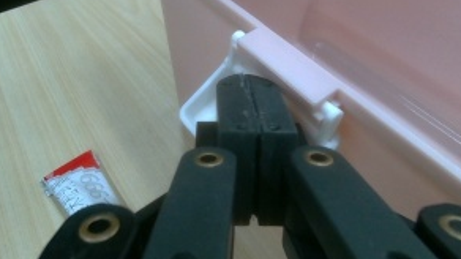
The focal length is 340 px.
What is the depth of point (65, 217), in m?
0.195
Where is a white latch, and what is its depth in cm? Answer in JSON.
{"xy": [202, 108], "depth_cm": 9.7}
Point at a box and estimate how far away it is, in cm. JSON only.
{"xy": [392, 26], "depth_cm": 24.0}
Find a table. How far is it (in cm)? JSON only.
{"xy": [13, 97], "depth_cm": 25.9}
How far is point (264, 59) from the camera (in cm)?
9.0
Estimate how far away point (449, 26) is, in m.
0.210
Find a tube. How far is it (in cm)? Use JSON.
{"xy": [81, 190], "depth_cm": 19.3}
